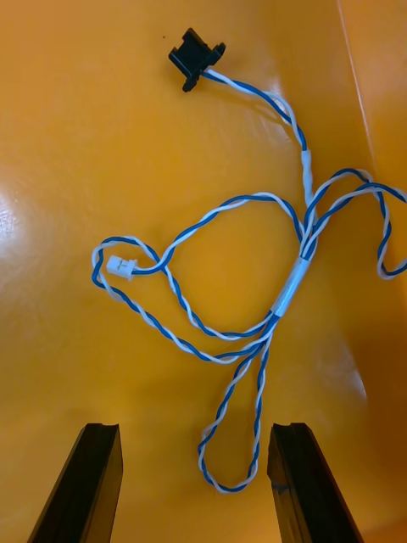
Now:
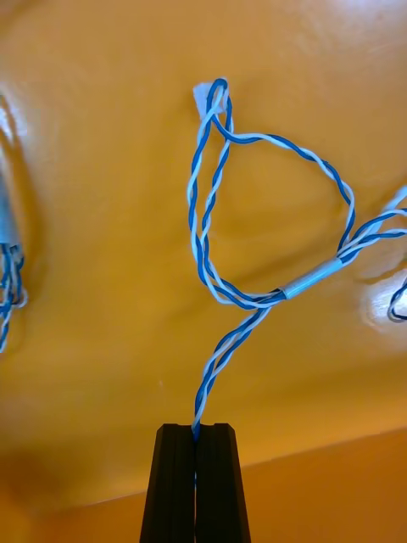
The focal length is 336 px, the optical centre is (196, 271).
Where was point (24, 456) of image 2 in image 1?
out of view
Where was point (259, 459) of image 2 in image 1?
out of view
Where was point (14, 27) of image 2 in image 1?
out of view
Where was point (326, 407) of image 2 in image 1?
out of view
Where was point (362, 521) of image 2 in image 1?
out of view
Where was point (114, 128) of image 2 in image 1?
out of view
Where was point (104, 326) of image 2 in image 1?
out of view
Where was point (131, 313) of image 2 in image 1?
out of view
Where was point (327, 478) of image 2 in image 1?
out of view
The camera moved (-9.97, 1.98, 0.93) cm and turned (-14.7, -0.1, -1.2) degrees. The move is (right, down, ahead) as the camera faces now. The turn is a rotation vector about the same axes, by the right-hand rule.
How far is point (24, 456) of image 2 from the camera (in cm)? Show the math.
Same point in image 1: out of view, so can't triangulate
Estimated depth: about 15.5 cm
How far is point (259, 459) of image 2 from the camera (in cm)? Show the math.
Same point in image 1: out of view, so can't triangulate
Estimated depth: about 16.2 cm
